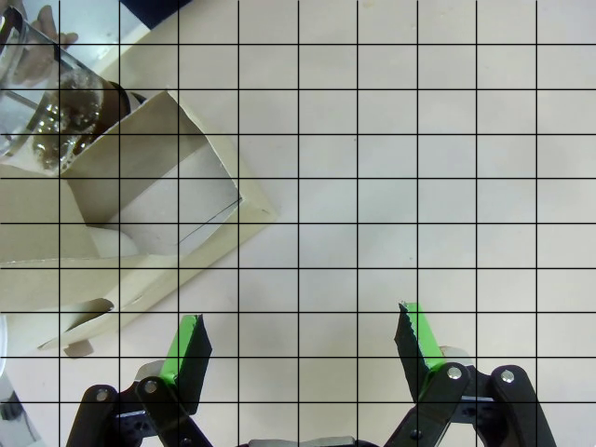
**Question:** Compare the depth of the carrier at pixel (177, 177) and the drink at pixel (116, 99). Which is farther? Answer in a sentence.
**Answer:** The carrier is further away.

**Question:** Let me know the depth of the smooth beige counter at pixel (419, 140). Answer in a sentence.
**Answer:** Its depth is about 236 mm.

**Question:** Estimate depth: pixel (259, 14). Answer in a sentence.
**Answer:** It's 262 mm away.

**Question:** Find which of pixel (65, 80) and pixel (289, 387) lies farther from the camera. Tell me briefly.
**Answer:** Pixel (289, 387).

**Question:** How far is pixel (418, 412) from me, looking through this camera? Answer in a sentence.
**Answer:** It's 75 mm away.

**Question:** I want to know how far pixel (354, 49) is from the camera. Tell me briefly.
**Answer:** 248 mm or so.

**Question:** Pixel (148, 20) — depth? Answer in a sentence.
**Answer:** It's roughly 282 mm from the lens.

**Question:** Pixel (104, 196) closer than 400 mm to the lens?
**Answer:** yes

